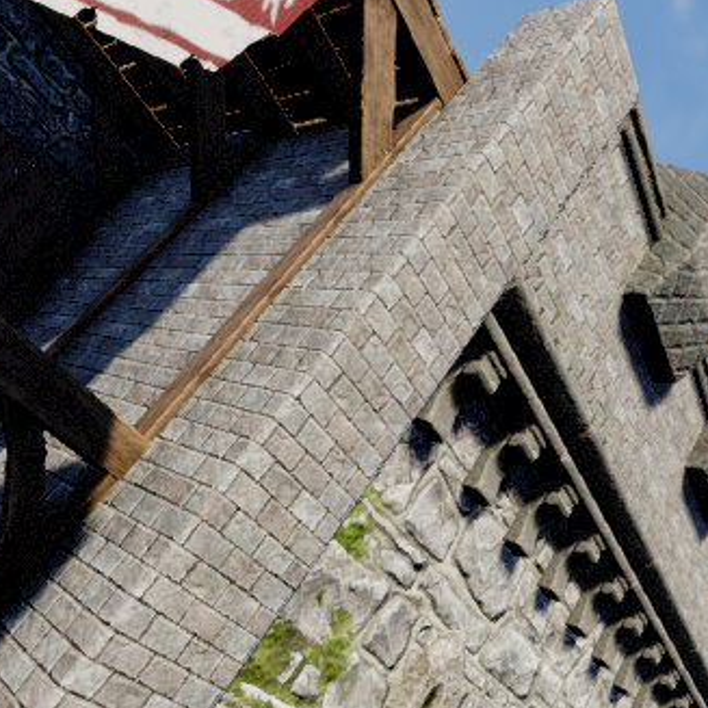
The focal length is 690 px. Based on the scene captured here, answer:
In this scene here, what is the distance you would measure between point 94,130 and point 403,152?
18.2ft

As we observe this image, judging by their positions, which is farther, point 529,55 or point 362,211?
point 529,55

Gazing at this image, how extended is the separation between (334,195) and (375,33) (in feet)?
4.21

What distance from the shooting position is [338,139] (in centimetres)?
739

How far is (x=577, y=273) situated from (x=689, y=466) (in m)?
3.76

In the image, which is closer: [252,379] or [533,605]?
[252,379]

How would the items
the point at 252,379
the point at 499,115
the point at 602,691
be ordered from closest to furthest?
1. the point at 252,379
2. the point at 499,115
3. the point at 602,691

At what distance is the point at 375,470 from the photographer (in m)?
4.98

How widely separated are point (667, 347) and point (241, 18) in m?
5.01

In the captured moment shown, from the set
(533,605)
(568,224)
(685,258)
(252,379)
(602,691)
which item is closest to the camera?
(252,379)

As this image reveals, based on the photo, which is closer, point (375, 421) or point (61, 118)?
point (375, 421)

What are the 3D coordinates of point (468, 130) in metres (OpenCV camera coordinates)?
(0.97, -1.75, 5.87)

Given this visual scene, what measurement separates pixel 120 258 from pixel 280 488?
4.90m

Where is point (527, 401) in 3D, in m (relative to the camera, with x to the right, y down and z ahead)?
(1.62, 0.45, 6.24)

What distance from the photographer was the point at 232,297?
19.8 ft

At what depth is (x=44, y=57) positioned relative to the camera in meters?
9.90

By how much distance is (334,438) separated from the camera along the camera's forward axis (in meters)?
4.72

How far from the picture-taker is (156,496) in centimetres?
449

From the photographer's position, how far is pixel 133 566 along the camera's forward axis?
13.4 ft

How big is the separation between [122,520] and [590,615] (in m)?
6.00

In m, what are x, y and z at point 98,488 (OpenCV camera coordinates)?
(-1.67, 0.93, 4.84)

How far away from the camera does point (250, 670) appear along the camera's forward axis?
500cm

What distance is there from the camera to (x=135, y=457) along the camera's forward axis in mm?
4951
